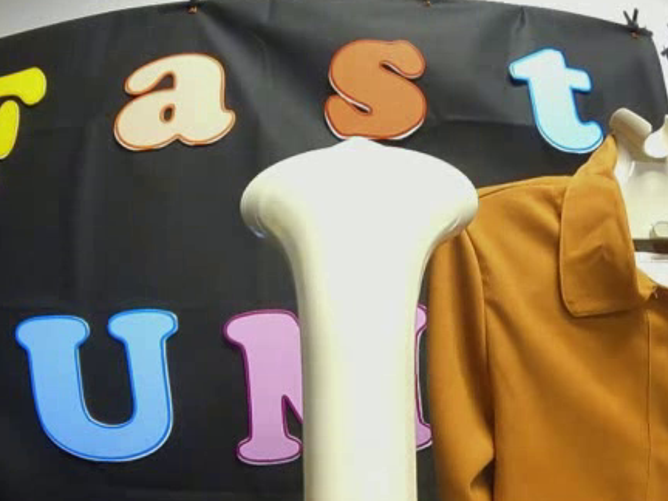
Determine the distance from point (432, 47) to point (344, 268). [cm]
Approximately 98.3 cm.

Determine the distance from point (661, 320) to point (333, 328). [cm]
Approximately 32.9 cm.

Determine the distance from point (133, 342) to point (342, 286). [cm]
Approximately 79.5 cm.

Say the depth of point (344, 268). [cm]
About 13.9 cm.

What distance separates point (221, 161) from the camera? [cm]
The camera is 89.1 cm from point (221, 161).

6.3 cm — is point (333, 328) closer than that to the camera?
No.

